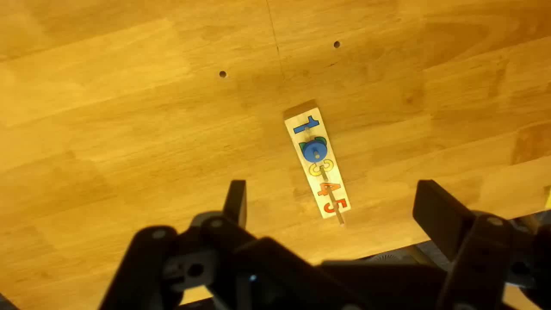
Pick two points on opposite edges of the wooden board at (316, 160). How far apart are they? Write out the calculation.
Actual size ≈ 5.6 cm
Endpoints: (301, 166), (334, 154)
Size in the image = sqrt((334 - 301)^2 + (166 - 154)^2) = 35 px
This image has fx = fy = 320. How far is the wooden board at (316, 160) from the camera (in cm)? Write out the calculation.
Distance from the camera = focal length * actual size / size in the image = 320 * 5.6 / 35 = 51.2 cm
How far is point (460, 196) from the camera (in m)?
0.60
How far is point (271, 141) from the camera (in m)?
0.49
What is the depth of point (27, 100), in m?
0.42
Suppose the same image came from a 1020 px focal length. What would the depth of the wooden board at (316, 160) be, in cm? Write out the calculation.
Distance from the camera = focal length * actual size / size in the image = 1020 * 5.6 / 35 = 163.2 cm
